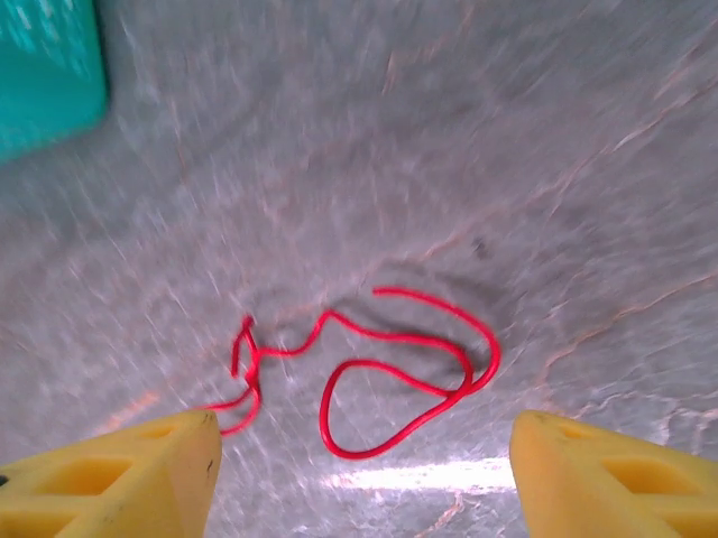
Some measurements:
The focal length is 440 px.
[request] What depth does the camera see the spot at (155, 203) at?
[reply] 213 millimetres
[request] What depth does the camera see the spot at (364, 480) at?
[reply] 179 millimetres
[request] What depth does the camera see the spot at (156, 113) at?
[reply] 209 millimetres
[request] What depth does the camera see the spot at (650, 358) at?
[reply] 138 millimetres
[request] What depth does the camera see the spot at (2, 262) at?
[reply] 264 millimetres
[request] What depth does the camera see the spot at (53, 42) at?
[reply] 186 millimetres
